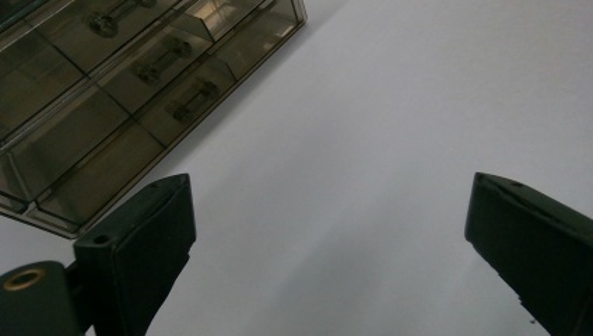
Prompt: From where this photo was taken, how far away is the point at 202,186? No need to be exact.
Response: Close to 20 cm.

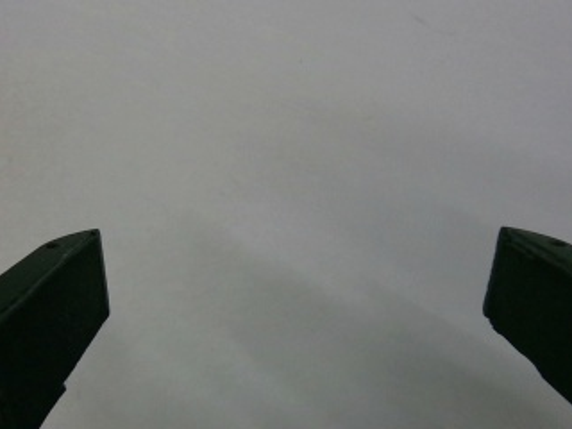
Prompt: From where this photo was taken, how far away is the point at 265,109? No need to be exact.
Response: Close to 17 cm.

